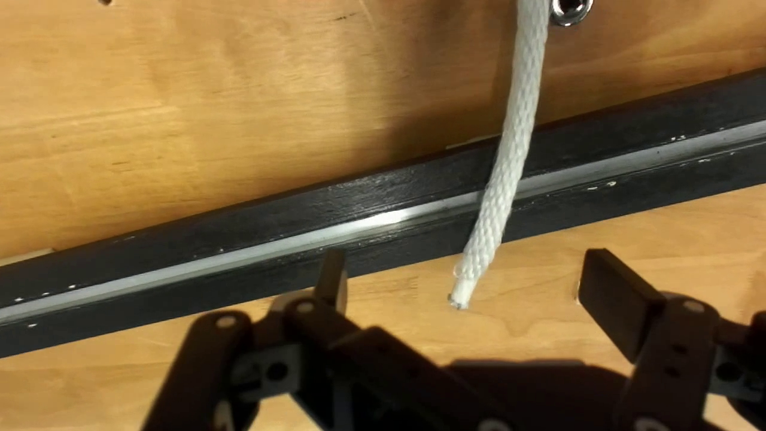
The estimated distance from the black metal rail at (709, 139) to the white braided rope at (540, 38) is 4.8 inches.
